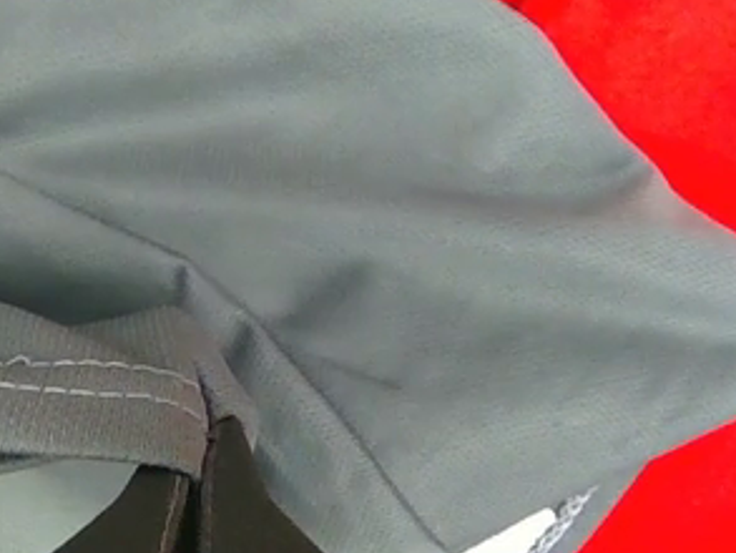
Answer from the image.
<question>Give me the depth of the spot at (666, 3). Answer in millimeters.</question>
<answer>198 mm.</answer>
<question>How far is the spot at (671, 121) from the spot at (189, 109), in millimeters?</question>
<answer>99 mm.</answer>
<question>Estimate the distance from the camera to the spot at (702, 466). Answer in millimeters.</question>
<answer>242 mm.</answer>
